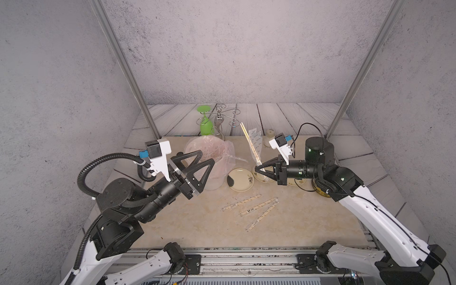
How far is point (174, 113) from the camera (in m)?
1.131
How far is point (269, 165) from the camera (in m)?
0.559
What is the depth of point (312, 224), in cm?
85.8
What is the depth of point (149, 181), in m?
0.402
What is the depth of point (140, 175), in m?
0.393
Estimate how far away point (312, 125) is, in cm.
44.3
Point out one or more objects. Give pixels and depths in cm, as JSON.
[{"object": "chrome cup holder stand", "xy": [219, 115], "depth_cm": 92.6}]
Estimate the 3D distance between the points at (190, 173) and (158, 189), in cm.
8.6
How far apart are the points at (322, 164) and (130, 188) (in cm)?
45.4
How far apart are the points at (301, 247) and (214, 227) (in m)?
0.408
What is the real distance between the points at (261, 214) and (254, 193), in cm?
11.6
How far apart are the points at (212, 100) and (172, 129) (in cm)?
36.7
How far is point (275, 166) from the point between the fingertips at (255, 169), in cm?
7.5
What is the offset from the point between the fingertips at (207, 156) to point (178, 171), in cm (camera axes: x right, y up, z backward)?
-6.0, -3.1, 4.7
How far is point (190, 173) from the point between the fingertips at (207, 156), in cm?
8.4
